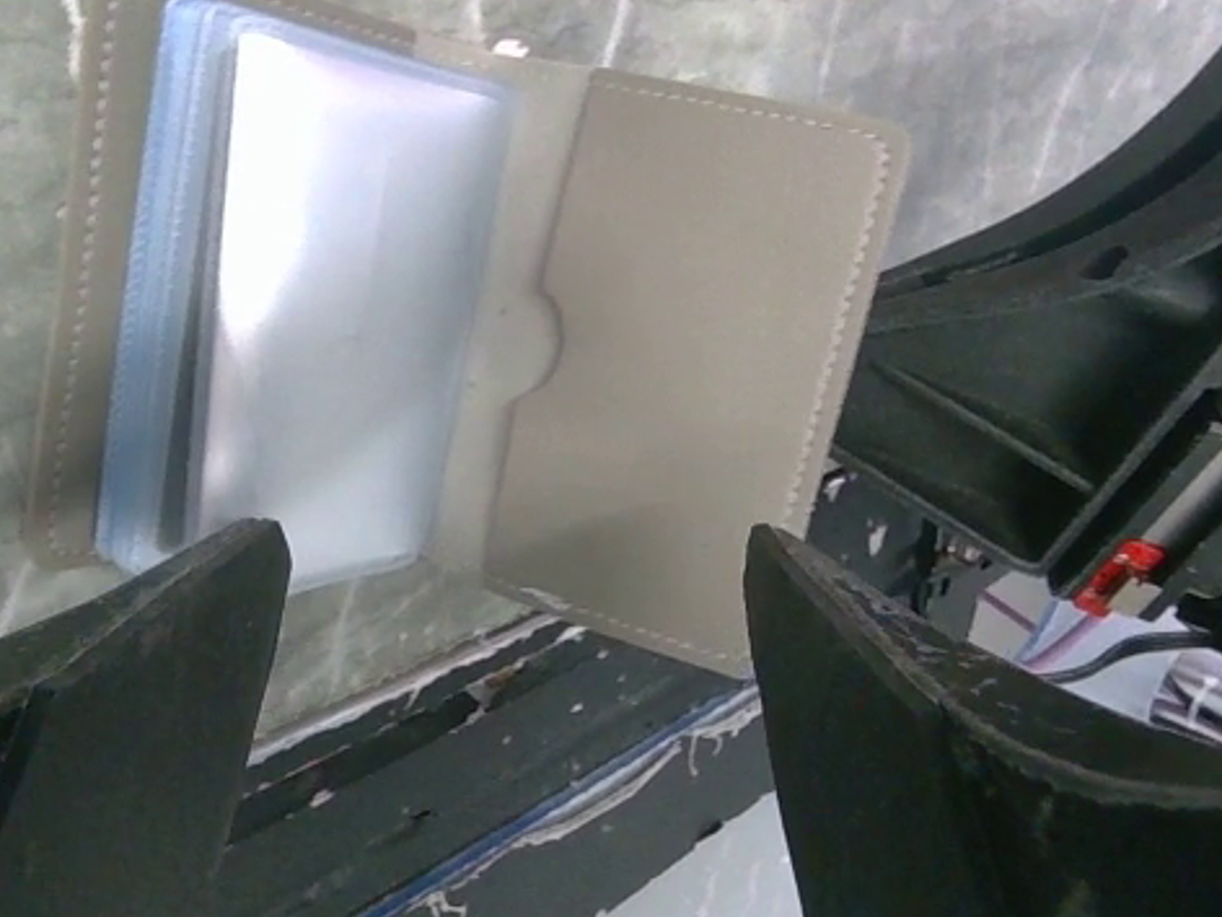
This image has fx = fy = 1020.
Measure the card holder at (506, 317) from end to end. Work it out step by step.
True size ≈ 13.5 cm
Endpoints: (66, 247), (849, 372)
Apparent size = √((849 − 66)² + (372 − 247)²) = 793 px
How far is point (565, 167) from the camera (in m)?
0.19
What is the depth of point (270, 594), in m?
0.14
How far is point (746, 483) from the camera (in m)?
0.19
